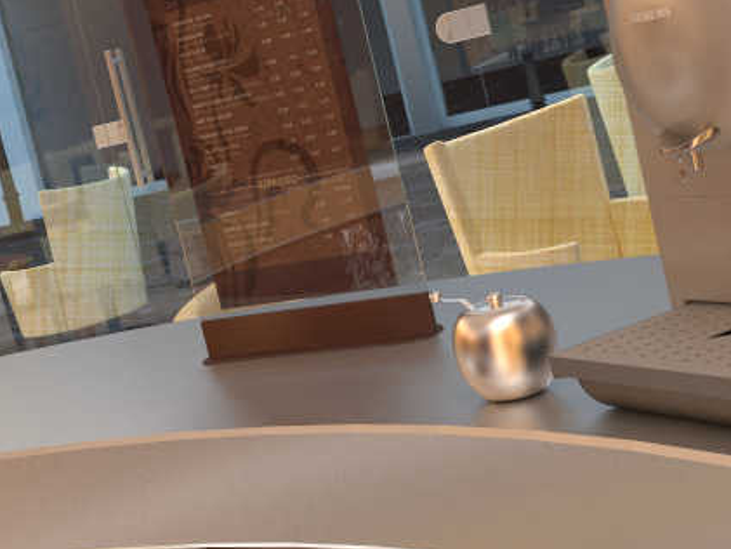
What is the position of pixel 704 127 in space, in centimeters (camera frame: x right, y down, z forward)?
(20, -9, 96)

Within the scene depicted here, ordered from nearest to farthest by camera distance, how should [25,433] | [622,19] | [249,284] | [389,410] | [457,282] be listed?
[622,19] → [389,410] → [25,433] → [249,284] → [457,282]

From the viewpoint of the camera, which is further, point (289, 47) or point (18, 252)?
point (18, 252)

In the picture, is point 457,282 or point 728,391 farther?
point 457,282

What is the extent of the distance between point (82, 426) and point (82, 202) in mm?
5420

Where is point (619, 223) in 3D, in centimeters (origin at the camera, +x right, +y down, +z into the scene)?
(78, -16, 490)

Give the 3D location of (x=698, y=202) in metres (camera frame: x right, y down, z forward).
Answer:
(0.23, -0.05, 1.08)

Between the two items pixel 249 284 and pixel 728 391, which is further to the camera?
pixel 249 284

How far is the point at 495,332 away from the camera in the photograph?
1.11m

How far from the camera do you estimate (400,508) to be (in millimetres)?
1153

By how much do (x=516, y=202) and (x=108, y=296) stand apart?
2.48m

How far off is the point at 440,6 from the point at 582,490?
524 centimetres

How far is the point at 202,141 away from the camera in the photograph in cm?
149

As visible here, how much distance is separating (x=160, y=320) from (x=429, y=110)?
1521mm

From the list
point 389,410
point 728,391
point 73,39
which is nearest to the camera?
point 728,391

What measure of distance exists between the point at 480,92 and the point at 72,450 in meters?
4.97

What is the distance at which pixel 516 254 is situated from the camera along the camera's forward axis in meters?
4.36

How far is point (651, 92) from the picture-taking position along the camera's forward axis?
97 cm

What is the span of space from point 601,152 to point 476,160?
1.40 meters

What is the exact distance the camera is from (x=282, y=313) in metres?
1.50

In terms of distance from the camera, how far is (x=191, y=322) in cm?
180

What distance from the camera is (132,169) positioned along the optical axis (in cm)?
659

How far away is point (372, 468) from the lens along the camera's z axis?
116cm
